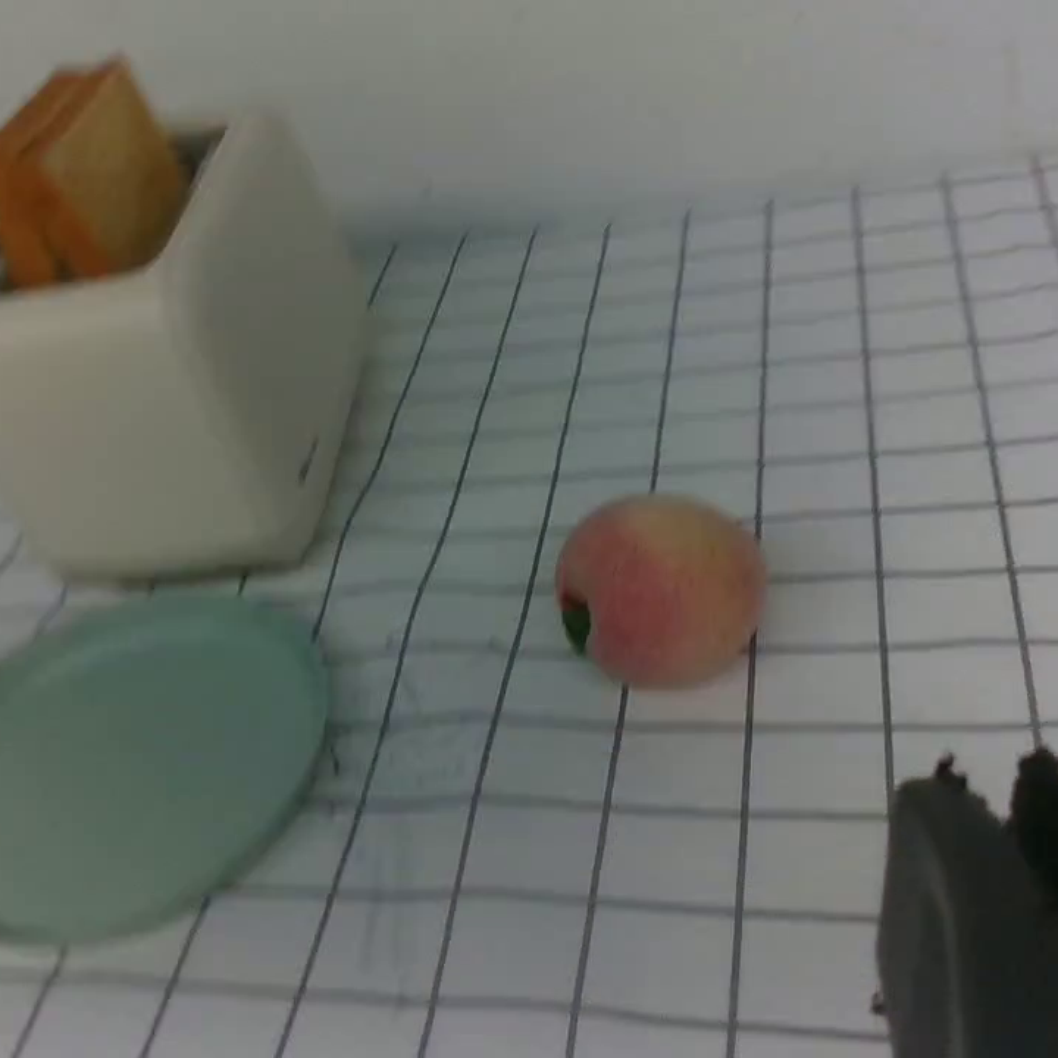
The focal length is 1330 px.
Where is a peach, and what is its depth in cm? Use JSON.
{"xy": [661, 578], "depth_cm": 46.9}
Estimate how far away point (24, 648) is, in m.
0.61
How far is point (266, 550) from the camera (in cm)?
60.3
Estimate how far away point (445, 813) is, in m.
0.49
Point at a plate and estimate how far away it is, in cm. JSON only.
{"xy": [106, 769], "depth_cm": 54.8}
